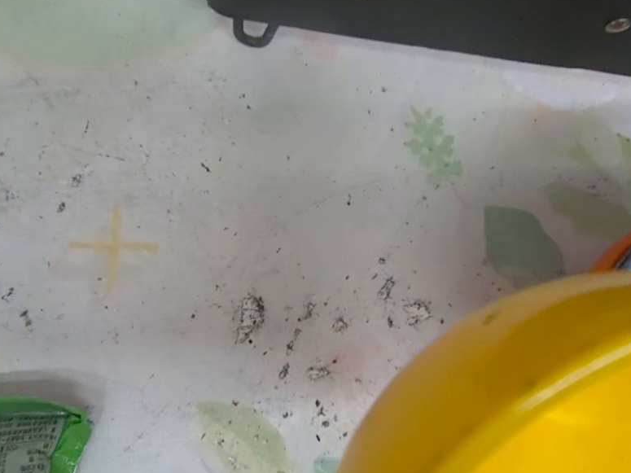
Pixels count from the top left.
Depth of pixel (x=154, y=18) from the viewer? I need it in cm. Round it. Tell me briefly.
Relative to the camera, pixel (x=154, y=18) sits at a depth of 23 centimetres.
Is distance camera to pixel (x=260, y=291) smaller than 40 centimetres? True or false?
true
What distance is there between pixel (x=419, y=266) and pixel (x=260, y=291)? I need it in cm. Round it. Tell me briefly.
A string stretched from pixel (x=419, y=266) to pixel (x=260, y=291) would measure 7 centimetres.
